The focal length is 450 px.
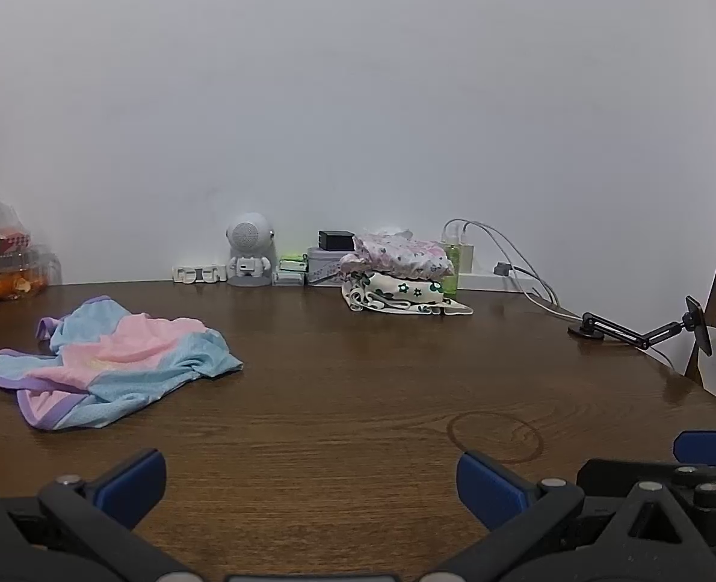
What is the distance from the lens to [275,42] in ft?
2.466

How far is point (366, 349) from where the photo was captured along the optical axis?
0.488 meters

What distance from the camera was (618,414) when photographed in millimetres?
353

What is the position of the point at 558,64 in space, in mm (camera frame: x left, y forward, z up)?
(-433, 812, 492)

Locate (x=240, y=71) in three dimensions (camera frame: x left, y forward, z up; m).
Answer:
(0.208, 0.756, 0.416)

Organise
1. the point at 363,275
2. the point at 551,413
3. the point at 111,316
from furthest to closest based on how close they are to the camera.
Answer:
the point at 363,275
the point at 111,316
the point at 551,413

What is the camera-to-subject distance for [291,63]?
766mm

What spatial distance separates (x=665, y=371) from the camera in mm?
469

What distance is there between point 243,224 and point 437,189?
14.38 inches

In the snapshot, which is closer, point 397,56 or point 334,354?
point 334,354

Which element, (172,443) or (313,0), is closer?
(172,443)

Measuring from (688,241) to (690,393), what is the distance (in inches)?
29.21

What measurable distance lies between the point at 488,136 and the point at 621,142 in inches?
13.46

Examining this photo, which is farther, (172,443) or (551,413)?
(551,413)

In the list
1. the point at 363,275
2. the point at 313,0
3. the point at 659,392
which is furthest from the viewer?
the point at 313,0

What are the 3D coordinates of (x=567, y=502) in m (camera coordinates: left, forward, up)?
(-0.045, 0.080, -0.043)

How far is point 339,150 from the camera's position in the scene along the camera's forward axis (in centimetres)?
81.3

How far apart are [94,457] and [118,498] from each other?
8.38 inches

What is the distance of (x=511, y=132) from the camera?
832mm

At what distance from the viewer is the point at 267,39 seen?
29.45 inches

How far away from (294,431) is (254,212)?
58.5 cm

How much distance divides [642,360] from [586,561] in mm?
556

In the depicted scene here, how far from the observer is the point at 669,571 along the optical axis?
5.0 centimetres
